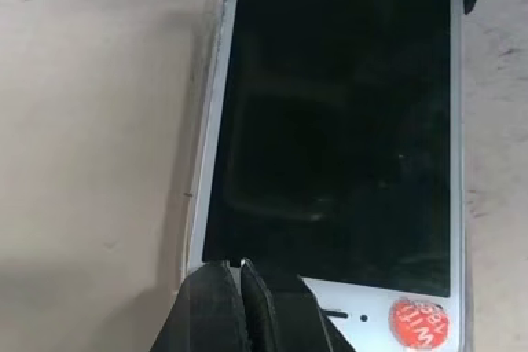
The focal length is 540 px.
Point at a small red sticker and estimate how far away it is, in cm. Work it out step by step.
Location: (418, 325)
Opposite edges: (391, 324), (450, 324)
Size in the image = 450 − 391 = 59 px
Real size ≈ 1.1 cm
Depth = focal length × real size / size in the image = 540 × 1.1 / 59 = 10.1 cm
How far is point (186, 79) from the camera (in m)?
0.128
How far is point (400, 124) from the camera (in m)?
0.114
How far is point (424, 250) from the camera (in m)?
0.106
